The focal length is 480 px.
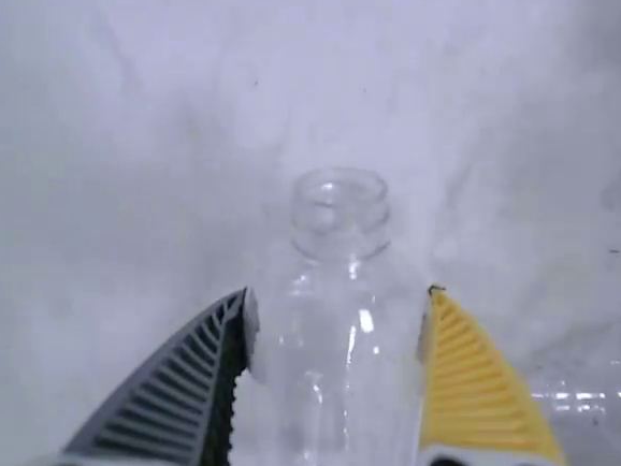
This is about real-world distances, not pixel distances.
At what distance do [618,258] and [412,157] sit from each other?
0.07m

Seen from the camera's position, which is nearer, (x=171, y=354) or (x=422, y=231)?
(x=171, y=354)

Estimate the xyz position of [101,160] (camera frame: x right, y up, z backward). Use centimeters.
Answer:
(-6.7, 2.3, -15.5)

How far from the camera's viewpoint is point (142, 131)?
15.4 cm

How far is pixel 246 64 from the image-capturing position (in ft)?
0.49

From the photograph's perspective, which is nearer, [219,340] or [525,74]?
[219,340]

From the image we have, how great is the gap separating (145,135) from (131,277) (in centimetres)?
4.7

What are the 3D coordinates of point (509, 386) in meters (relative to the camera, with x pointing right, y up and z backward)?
(0.038, -0.029, -0.093)

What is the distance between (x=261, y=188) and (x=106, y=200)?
50mm

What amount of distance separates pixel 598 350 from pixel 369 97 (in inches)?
4.51

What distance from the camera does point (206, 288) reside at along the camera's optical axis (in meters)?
0.16

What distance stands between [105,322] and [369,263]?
0.09m

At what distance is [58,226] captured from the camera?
0.521ft

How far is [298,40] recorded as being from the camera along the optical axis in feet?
0.49

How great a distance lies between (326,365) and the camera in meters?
0.16

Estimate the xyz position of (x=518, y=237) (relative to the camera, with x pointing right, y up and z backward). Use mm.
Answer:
(68, -2, -159)

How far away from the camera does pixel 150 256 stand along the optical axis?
6.30 inches

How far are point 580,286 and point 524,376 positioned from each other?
0.117ft

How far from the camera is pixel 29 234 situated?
6.27 inches

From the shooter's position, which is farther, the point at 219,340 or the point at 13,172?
the point at 13,172

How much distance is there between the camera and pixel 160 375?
9.5cm
